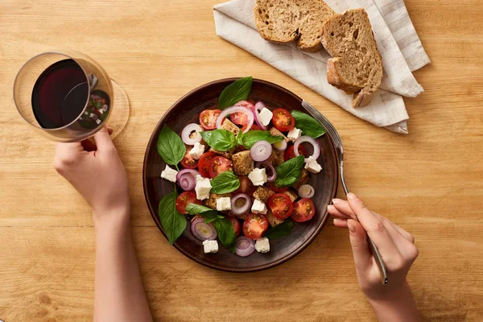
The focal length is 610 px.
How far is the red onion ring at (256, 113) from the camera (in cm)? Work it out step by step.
Opposite edges: (259, 101), (261, 129)
Actual size ≈ 3.4 cm
Size in pixels = √((261 − 259)² + (129 − 101)²) = 28 px
Distance from the camera = focal length × actual size / size in pixels = 610 × 3.4 / 28 = 74.1 cm
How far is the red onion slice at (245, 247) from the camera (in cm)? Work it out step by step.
Opposite edges: (243, 236), (243, 257)
Actual size ≈ 2.6 cm
Size in pixels = 257 − 236 = 21 px
Distance from the camera = focal length × actual size / size in pixels = 610 × 2.6 / 21 = 75.5 cm
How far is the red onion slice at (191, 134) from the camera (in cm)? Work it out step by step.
Opposite edges: (191, 123), (191, 145)
Actual size ≈ 2.8 cm
Size in pixels = 145 − 123 = 22 px
Distance from the camera = focal length × actual size / size in pixels = 610 × 2.8 / 22 = 77.6 cm
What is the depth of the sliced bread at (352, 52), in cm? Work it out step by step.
Opposite edges: (343, 12), (361, 106)
Actual size ≈ 12.1 cm
Size in pixels = √((361 − 343)² + (106 − 12)²) = 96 px
Distance from the camera = focal length × actual size / size in pixels = 610 × 12.1 / 96 = 76.9 cm
